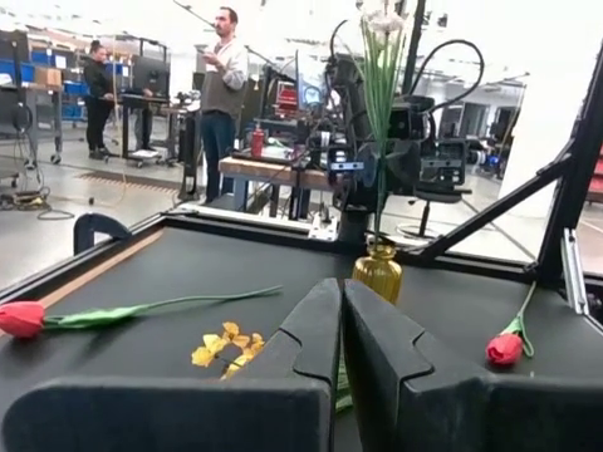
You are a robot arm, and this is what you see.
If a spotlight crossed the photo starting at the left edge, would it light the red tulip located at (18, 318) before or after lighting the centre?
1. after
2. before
2
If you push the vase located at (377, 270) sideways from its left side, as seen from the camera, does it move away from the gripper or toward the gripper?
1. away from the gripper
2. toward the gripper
1
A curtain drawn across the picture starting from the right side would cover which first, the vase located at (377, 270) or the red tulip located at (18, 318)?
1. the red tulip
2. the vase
2
